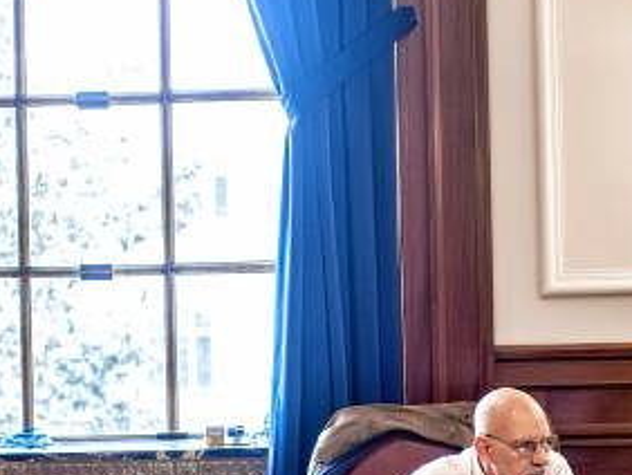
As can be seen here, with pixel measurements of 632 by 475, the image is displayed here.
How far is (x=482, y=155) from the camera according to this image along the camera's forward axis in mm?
4974

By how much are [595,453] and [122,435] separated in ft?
4.72

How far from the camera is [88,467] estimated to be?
511cm

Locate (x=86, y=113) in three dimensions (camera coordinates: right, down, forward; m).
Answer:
(-0.70, -0.38, 5.41)

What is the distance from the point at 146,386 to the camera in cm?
540

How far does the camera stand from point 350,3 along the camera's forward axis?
504 cm

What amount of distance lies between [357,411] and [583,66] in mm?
1192

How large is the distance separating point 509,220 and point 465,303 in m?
0.27

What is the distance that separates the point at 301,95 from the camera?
198 inches

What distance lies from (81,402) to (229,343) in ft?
1.57

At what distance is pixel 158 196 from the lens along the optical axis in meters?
5.40

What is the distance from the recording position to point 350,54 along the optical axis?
501 cm

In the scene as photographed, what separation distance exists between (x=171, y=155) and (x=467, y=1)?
1055 millimetres

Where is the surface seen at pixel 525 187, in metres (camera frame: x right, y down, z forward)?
(0.60, -0.14, 5.00)

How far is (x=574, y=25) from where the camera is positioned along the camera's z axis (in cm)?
498

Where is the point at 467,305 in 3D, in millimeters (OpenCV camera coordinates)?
(428, 194, 4962)

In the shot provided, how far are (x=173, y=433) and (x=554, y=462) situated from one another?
5.07 ft

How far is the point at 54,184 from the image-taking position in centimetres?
542
